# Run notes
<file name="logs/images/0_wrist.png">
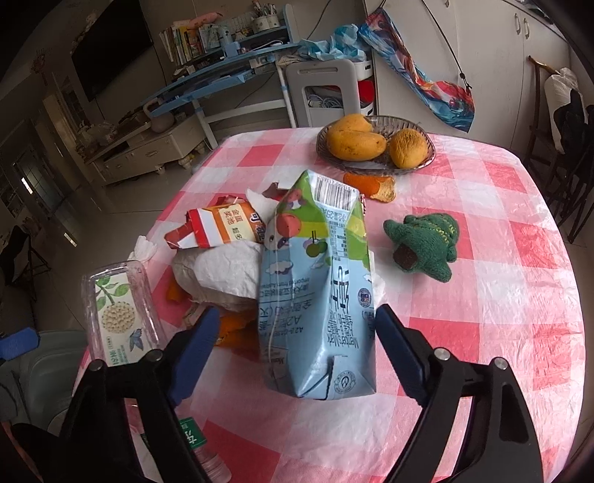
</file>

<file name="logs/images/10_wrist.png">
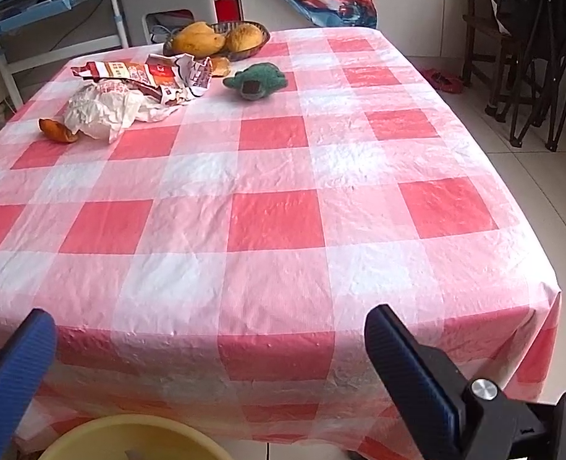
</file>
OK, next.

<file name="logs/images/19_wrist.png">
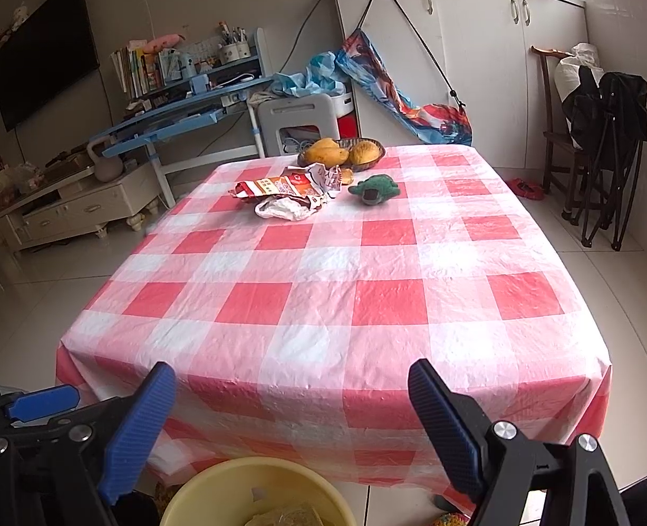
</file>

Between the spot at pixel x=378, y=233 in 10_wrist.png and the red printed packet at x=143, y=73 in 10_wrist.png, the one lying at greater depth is the red printed packet at x=143, y=73 in 10_wrist.png.
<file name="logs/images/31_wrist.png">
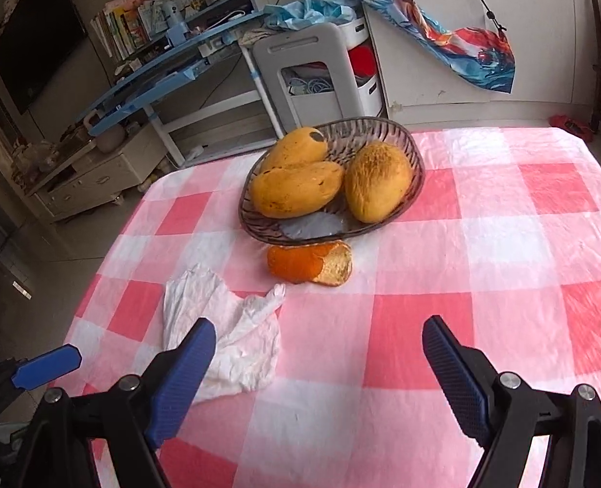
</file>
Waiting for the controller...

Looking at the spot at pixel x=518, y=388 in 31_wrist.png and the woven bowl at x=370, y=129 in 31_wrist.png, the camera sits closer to the spot at pixel x=518, y=388 in 31_wrist.png.
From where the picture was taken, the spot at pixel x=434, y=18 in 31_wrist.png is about 66 centimeters away.
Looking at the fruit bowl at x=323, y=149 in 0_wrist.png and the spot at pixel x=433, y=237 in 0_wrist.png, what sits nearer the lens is the spot at pixel x=433, y=237 in 0_wrist.png.
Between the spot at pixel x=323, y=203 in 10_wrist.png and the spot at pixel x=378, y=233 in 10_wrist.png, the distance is 4 centimeters.
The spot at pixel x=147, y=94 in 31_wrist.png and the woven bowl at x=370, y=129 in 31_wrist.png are 82 centimeters apart.
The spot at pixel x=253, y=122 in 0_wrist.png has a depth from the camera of 134 centimeters.
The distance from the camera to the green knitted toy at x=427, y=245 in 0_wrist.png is 14 centimeters.
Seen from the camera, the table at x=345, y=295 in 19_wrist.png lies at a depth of 26 centimeters.
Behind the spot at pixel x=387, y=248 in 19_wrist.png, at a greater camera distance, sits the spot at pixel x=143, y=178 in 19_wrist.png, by 119 centimeters.
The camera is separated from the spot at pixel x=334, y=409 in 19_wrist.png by 19 centimeters.
